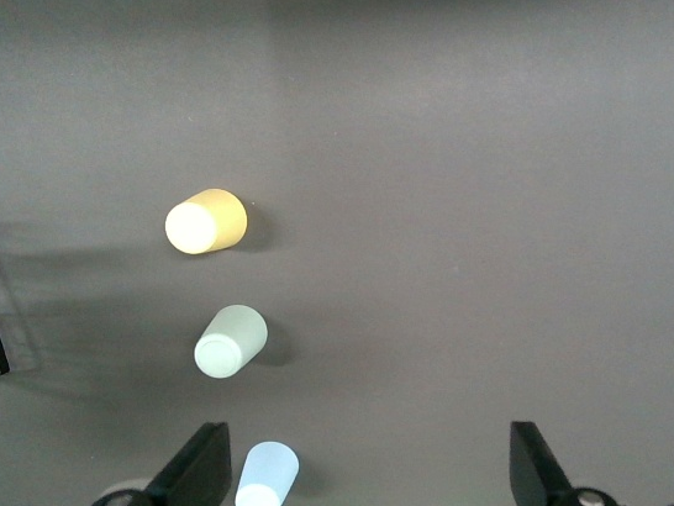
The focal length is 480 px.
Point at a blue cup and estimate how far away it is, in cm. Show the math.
Position in the image: (267, 483)
Edges: (241, 474), (289, 490)
Size in pixels = sqrt((289 - 241)^2 + (490 - 474)^2) = 51 px
True size ≈ 6.7 cm
Depth = focal length * true size / size in pixels = 480 * 6.7 / 51 = 63.1 cm
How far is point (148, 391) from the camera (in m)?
0.661
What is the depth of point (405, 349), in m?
0.651
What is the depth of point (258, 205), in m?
0.602
